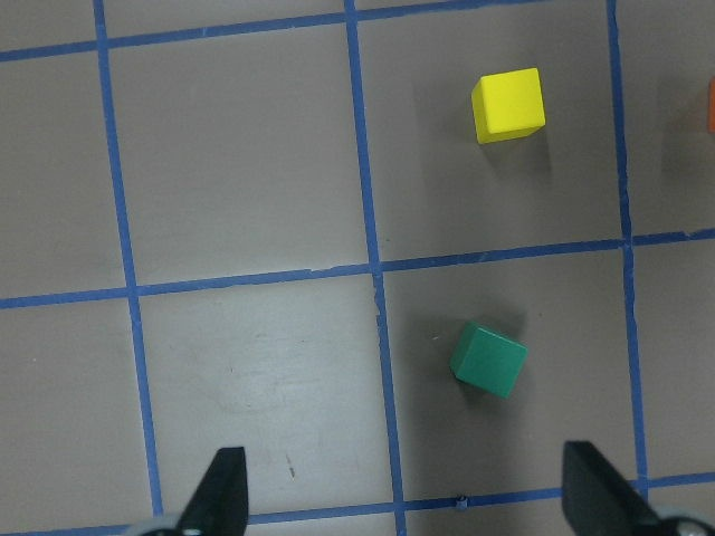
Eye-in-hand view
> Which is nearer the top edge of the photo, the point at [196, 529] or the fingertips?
The fingertips
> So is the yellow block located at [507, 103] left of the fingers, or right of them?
right
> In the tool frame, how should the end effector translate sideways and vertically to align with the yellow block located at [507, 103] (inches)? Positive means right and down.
4.4, -6.6
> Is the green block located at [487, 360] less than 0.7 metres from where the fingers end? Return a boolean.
True
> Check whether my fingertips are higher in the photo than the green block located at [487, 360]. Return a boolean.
False
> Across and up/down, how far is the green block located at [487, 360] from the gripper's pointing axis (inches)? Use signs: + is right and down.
3.9, 2.2
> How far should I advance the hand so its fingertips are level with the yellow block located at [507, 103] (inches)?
12.1
